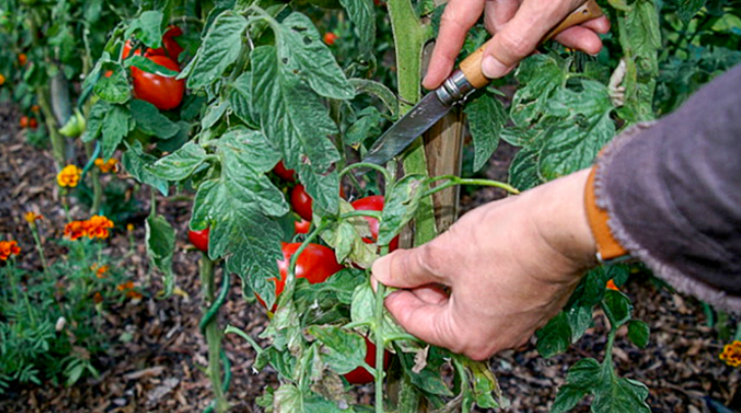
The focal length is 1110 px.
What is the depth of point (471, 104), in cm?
91.5
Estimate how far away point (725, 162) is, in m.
0.66
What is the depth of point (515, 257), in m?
0.75
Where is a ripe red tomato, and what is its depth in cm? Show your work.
Position in the image: (305, 266)
Edges: (255, 294), (334, 253)
Apparent span = √((334 − 255)² + (294 − 253)²) = 89 px
True span ≈ 7.7 cm
Depth = focal length × true span ÷ apparent span = 1110 × 7.7 ÷ 89 = 96.0 cm
